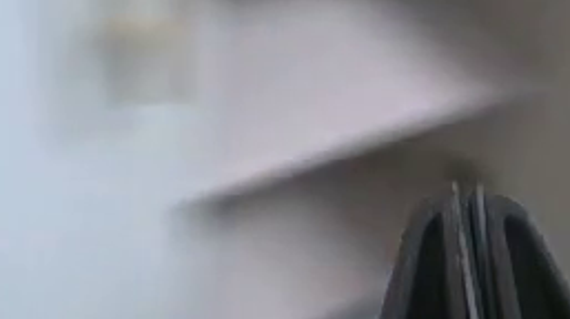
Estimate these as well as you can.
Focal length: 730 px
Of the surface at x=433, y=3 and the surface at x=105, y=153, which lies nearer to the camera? surface at x=105, y=153
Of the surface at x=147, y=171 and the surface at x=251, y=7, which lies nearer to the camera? surface at x=147, y=171
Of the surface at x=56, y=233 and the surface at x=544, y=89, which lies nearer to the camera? surface at x=56, y=233
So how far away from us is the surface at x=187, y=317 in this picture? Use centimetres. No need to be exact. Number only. 64
